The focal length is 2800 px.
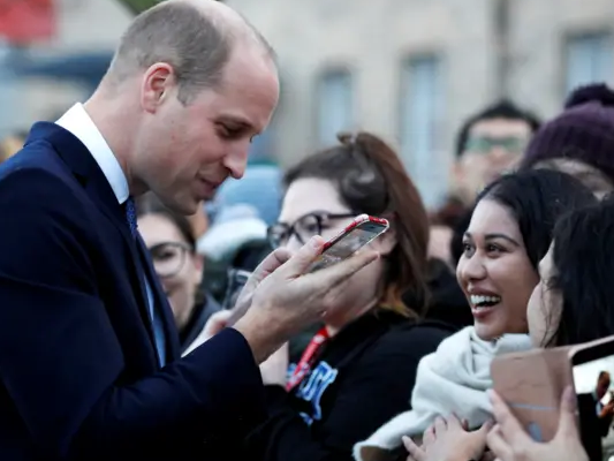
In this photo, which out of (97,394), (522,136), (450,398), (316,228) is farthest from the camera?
(522,136)

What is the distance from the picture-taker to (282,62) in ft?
147

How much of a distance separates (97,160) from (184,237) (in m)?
4.24

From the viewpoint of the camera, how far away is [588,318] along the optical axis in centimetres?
538

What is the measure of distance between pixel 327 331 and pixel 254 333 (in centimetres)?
250

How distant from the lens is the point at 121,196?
19.2 ft

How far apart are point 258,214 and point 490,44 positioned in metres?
22.4

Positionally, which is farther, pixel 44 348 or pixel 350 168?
pixel 350 168

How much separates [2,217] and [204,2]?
0.90 m

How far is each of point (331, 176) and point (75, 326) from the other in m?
2.95

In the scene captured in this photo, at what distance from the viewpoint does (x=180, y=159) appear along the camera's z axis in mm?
5780

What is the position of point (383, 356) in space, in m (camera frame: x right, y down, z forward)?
(0.20, 0.34, 7.47)

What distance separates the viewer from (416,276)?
7.98m

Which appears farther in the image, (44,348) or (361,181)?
(361,181)

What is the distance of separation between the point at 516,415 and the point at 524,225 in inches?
74.4

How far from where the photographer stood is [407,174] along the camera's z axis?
824 centimetres

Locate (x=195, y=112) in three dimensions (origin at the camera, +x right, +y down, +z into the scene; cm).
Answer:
(-23, -24, 574)

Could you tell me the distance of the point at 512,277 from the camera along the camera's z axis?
22.1 ft

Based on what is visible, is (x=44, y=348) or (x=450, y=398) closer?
(x=44, y=348)

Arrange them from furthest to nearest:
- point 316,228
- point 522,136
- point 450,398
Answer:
point 522,136
point 316,228
point 450,398

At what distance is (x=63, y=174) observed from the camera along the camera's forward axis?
5557 millimetres

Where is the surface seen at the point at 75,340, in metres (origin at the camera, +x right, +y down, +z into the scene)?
(-0.43, 0.20, 5.20)

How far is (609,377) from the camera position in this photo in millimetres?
4803
